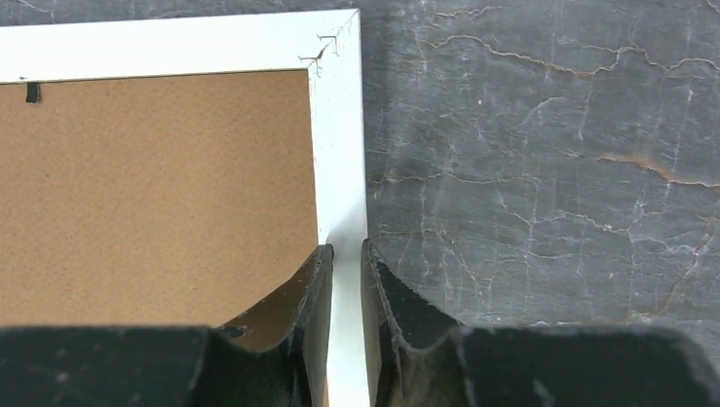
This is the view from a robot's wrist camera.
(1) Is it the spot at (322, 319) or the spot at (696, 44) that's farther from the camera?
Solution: The spot at (696, 44)
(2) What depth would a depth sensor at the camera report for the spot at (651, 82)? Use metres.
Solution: ~0.166 m
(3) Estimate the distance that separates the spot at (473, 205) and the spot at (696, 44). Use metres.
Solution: ~0.103 m
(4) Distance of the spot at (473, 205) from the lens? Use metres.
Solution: ~0.176 m
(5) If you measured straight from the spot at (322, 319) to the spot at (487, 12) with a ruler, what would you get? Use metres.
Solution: ~0.128 m
